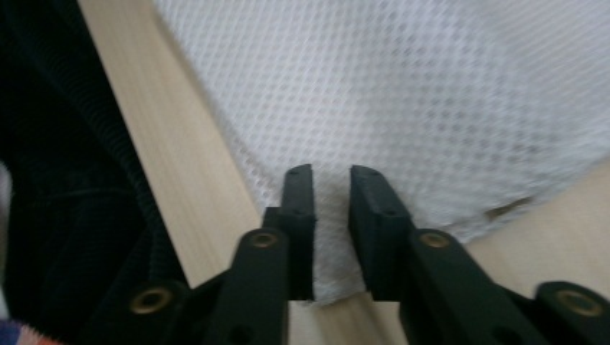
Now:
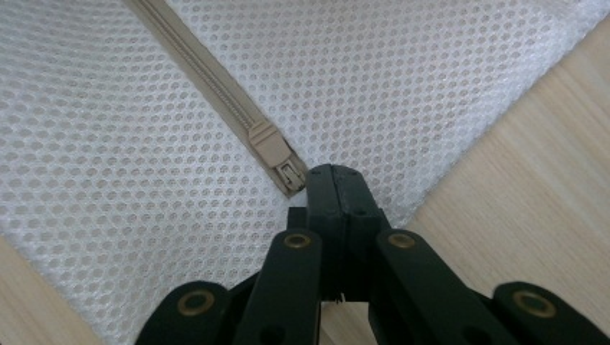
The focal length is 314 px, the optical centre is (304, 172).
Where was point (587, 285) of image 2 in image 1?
out of view
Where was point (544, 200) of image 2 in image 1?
out of view
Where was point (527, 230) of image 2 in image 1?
out of view
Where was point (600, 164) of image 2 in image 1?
out of view
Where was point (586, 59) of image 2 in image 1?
out of view
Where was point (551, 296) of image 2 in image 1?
on the gripper
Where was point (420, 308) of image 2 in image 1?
on the gripper
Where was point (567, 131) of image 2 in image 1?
out of view
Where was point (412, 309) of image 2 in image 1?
on the gripper
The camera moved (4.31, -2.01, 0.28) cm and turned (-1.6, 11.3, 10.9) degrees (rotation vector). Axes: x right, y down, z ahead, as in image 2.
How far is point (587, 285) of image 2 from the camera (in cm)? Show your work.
Match in image 1: out of view, so can't triangulate
Estimated depth ≈ 11.0 cm
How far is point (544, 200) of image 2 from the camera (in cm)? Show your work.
Match in image 1: out of view, so can't triangulate
Estimated depth ≈ 11.3 cm
